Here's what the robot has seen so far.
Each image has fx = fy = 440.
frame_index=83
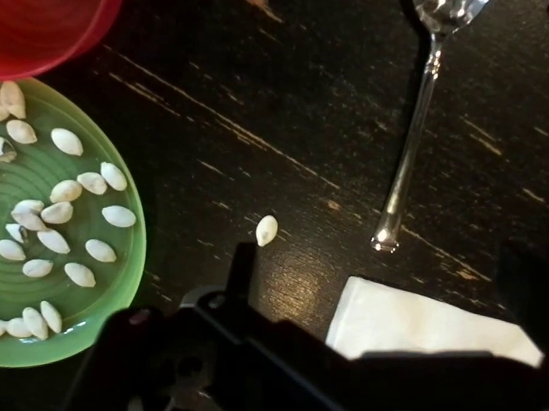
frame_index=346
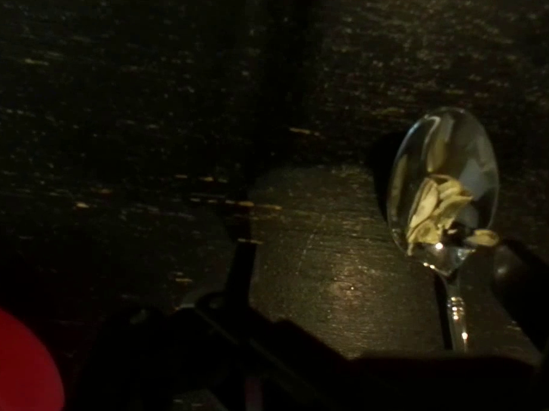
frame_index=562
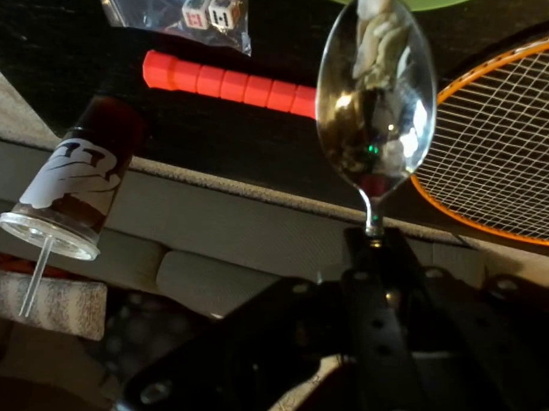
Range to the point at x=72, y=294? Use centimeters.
146.2
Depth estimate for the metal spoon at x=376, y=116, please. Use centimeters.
15.8
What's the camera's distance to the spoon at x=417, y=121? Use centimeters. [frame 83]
24.4
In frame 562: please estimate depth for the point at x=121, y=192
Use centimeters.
132.9
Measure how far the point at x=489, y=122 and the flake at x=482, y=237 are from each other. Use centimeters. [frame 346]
4.6
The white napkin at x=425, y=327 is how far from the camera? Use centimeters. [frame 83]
28.0
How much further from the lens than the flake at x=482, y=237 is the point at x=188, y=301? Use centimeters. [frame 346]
3.1
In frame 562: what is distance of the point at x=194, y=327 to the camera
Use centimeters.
149.4
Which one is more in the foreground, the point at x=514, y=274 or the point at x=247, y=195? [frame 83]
point at x=514, y=274
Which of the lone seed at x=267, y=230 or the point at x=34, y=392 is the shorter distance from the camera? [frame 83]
lone seed at x=267, y=230
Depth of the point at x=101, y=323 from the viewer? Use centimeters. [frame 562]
150.8
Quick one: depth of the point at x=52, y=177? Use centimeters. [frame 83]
26.9
